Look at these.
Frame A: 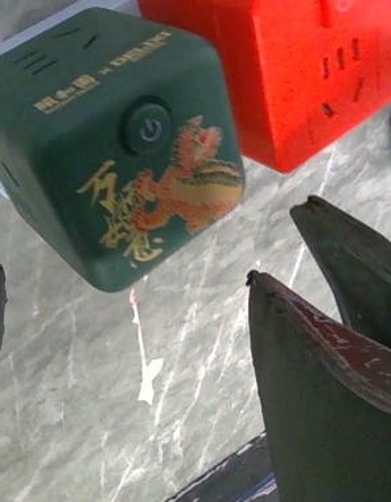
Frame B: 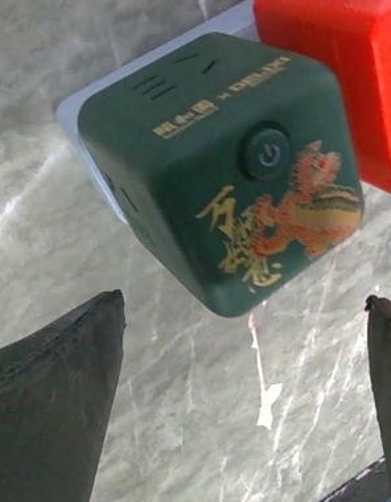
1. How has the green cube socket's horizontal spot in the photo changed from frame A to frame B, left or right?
right
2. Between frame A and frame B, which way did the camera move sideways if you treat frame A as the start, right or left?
left
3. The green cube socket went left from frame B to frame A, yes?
yes
